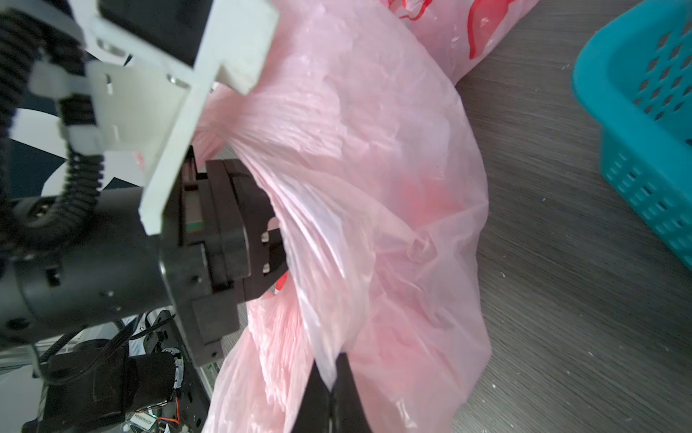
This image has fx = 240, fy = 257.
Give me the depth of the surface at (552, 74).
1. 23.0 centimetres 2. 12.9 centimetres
1
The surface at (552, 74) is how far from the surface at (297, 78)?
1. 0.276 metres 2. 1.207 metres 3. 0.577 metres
1
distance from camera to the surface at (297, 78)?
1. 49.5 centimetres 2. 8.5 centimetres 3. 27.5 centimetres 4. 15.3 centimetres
2
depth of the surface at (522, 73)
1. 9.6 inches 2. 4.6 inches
1
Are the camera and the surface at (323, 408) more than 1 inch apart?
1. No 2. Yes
2
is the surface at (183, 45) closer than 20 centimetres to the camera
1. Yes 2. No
1
